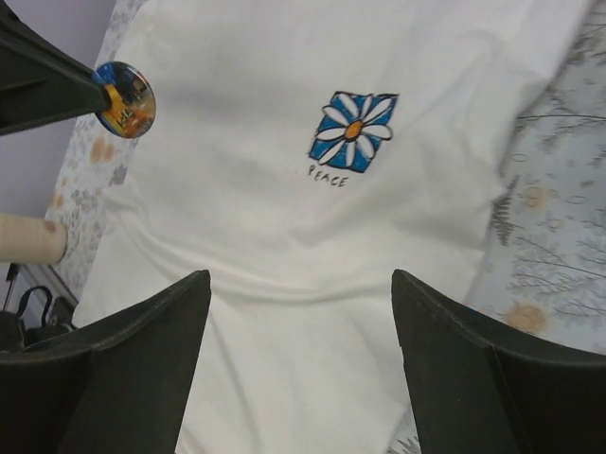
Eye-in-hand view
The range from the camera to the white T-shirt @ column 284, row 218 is 36.1cm.
